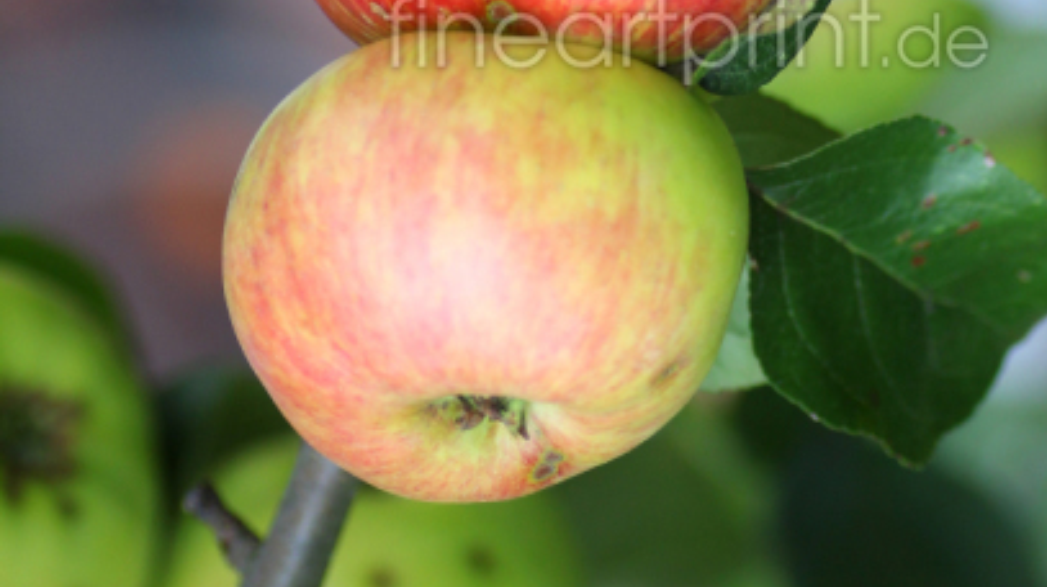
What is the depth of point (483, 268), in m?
1.083
